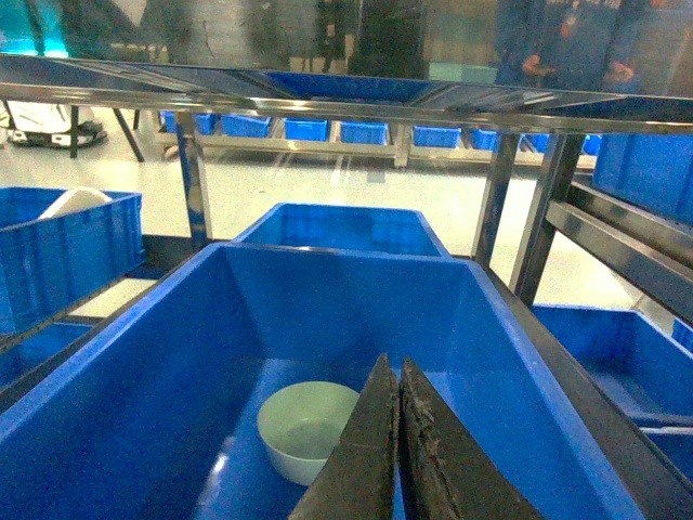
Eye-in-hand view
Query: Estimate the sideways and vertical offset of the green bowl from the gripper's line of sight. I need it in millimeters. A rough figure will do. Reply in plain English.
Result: The horizontal and vertical correction to target the green bowl is 64 mm left and 330 mm down.
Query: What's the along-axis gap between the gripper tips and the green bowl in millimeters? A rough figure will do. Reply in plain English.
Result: Along the gripper's pointing direction, the green bowl lies ahead of the fingertips by 250 mm.
